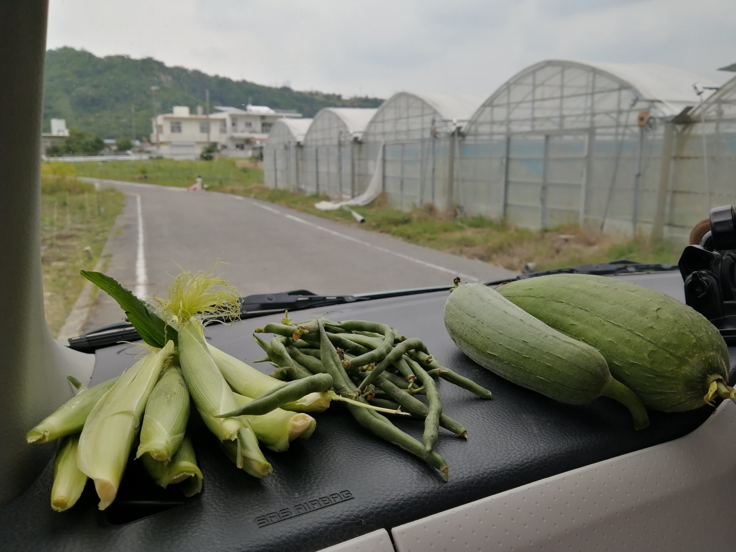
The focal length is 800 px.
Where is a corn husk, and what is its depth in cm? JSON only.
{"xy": [118, 425], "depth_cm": 79.1}
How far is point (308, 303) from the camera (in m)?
1.396
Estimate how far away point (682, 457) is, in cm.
93.9
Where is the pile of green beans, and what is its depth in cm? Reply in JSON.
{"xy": [368, 375], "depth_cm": 94.1}
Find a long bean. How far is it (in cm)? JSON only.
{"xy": [283, 395], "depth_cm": 81.5}
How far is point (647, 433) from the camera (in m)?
0.944
